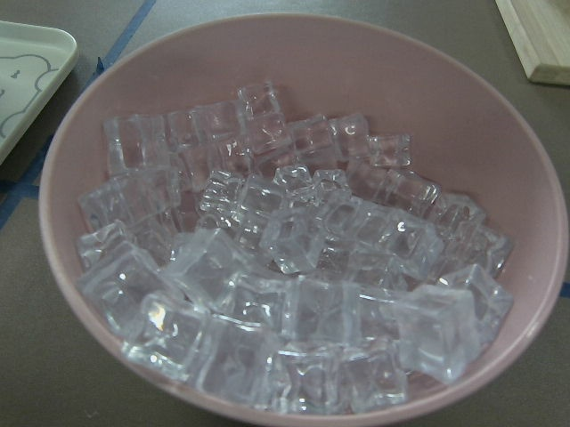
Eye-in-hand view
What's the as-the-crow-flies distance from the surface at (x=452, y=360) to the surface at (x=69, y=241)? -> About 5.4in.
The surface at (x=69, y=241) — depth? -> About 5.7in.
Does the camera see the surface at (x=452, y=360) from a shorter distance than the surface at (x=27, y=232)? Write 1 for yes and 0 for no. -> 1
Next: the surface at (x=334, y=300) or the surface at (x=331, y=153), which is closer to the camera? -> The surface at (x=334, y=300).
